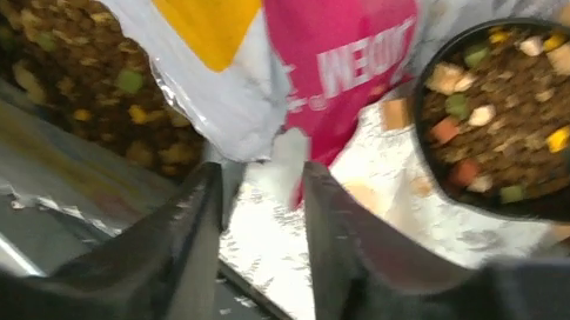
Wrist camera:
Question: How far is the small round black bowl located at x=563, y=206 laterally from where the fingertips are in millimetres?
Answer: 192 right

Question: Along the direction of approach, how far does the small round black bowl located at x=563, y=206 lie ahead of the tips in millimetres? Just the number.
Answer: 77

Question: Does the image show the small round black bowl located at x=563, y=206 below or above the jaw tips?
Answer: below

